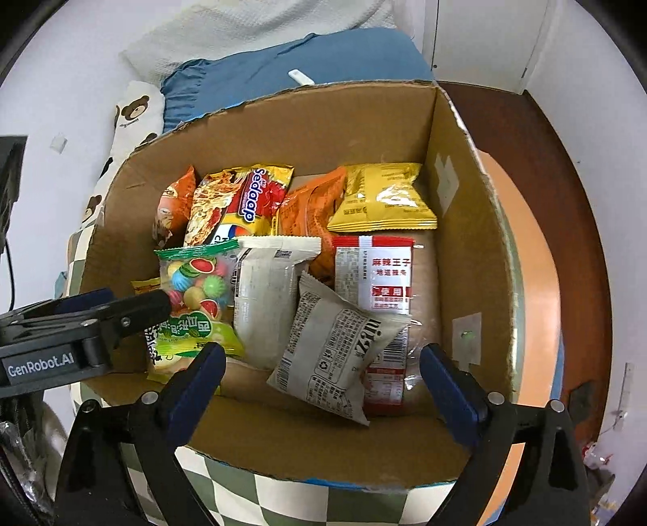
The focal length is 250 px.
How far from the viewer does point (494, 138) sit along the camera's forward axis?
101.2 cm

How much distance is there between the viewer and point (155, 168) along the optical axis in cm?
22.1

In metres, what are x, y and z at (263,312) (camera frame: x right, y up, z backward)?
(-0.042, -0.028, -0.173)

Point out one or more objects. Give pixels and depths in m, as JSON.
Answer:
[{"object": "red-and-white packet", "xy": [373, 275], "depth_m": 0.170}]

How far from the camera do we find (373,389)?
0.164m

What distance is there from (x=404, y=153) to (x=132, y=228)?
298 mm

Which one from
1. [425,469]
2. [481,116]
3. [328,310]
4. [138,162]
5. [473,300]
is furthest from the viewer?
[481,116]

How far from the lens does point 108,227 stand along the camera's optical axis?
191 mm

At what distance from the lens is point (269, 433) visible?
12.7 centimetres

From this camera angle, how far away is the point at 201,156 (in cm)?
21.6

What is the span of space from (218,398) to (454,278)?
21.5cm

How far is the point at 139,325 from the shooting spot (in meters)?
0.096

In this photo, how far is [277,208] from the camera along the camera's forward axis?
23.1 centimetres

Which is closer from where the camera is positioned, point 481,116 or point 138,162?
point 138,162

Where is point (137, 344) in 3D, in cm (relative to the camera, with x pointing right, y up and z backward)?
(-20.9, -8.2, -21.8)

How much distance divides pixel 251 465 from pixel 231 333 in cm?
9.7

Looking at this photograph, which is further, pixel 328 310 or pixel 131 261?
pixel 131 261

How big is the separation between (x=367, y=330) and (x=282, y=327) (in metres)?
0.063
